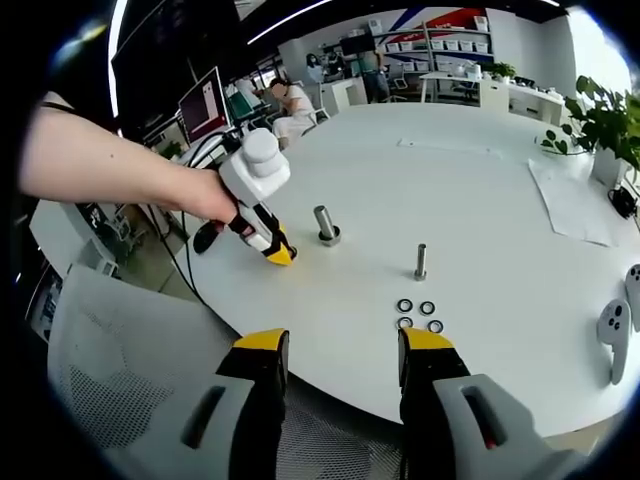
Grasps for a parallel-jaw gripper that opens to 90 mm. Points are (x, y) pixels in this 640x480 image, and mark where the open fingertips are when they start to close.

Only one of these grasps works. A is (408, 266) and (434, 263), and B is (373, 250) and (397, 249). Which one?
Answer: A

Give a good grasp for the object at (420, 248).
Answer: [[407, 265], [434, 261]]

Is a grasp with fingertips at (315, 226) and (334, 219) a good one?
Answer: Yes

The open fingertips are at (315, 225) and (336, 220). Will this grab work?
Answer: Yes

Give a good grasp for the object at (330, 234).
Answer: [[306, 234], [346, 217]]

